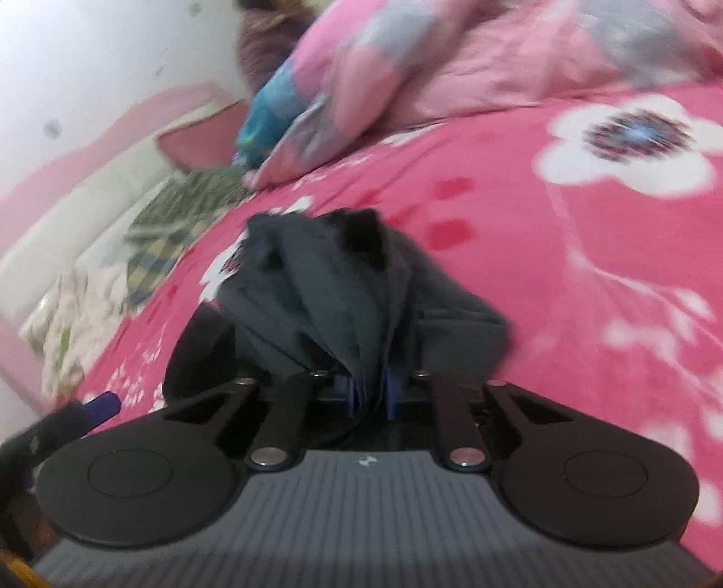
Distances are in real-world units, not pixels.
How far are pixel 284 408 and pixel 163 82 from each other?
5.791 ft

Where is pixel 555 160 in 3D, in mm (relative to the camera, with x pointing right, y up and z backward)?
(200, 127, -305)

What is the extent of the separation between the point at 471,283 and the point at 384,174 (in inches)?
12.45

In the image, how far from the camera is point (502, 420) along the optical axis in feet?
0.225

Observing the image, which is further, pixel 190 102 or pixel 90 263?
pixel 190 102

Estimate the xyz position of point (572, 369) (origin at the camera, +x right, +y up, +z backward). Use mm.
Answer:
(105, -47, -145)

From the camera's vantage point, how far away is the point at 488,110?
1.599 feet

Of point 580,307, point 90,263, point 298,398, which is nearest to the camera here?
point 298,398

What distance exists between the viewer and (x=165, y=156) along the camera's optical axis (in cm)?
108.2

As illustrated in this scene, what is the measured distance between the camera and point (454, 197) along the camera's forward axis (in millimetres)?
352

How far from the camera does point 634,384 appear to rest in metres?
0.117

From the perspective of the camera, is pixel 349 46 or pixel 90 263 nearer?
pixel 349 46

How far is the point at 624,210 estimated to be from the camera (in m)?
0.201

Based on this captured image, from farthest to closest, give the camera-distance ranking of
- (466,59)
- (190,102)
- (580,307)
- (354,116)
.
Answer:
(190,102) > (354,116) > (466,59) > (580,307)

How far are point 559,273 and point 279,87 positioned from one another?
0.755 m

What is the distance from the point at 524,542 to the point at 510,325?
171 millimetres

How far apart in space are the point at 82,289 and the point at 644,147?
115.7 cm

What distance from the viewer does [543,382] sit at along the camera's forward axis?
150 mm

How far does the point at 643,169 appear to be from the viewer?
0.710 ft

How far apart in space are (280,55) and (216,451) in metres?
1.143

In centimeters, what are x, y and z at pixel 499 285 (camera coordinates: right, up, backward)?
(9.1, -0.5, -22.3)

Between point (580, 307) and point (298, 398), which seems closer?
point (298, 398)

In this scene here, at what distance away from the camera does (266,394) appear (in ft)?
0.273
